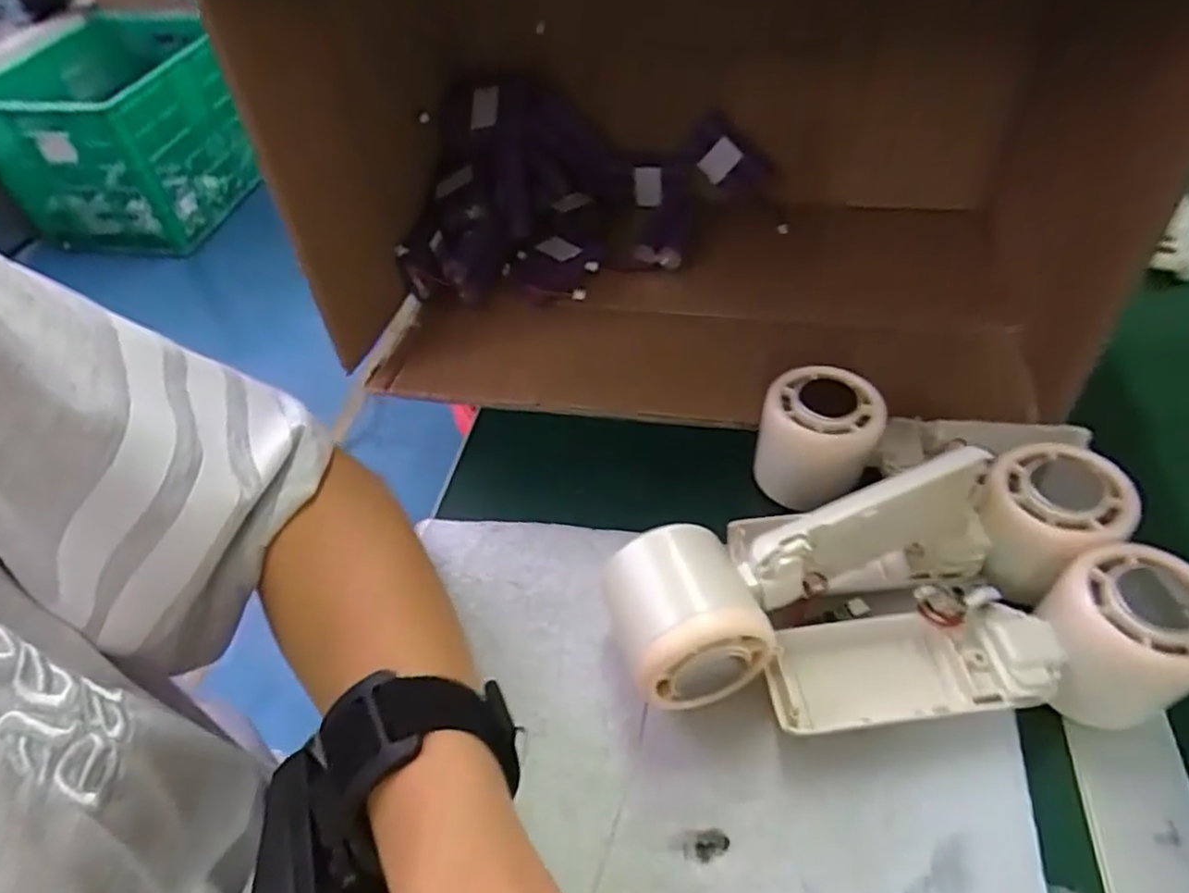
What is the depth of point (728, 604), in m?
0.269
